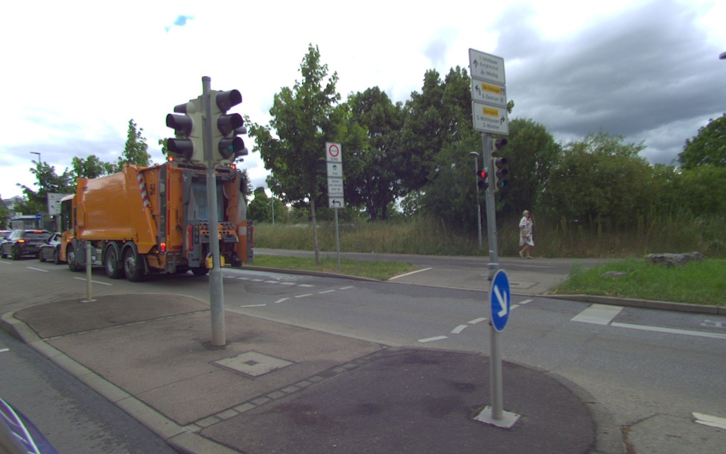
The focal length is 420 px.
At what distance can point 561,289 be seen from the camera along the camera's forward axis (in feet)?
28.4

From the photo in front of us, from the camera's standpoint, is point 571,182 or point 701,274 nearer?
point 701,274

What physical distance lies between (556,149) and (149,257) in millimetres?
15505

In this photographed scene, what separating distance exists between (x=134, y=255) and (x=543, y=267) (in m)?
11.7

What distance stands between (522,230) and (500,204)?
71.7 inches

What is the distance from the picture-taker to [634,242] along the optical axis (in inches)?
571

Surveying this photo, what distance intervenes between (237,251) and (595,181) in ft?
41.3

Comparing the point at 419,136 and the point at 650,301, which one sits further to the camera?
the point at 419,136

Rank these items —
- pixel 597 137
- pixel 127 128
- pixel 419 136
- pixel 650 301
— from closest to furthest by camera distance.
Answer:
pixel 650 301, pixel 597 137, pixel 419 136, pixel 127 128

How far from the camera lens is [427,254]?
58.2ft

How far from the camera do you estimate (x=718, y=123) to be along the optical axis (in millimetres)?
39398

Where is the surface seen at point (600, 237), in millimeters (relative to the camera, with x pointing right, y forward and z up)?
(8377, 14915, -346)

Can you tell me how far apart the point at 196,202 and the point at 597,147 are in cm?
1459

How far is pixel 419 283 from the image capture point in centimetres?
1059

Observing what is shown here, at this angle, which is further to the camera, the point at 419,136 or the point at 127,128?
the point at 127,128

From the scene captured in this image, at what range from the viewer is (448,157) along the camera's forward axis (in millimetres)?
19513

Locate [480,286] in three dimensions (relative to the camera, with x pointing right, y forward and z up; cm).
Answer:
(272, 982, -135)

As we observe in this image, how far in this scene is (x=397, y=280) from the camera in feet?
36.6

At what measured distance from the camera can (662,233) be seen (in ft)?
46.7

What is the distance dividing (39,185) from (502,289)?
39447 mm

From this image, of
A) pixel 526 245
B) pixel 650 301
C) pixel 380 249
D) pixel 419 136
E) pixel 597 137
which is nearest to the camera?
pixel 650 301

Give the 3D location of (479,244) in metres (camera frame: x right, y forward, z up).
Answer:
(4.67, 16.92, -0.70)

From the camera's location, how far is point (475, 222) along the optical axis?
17.9m
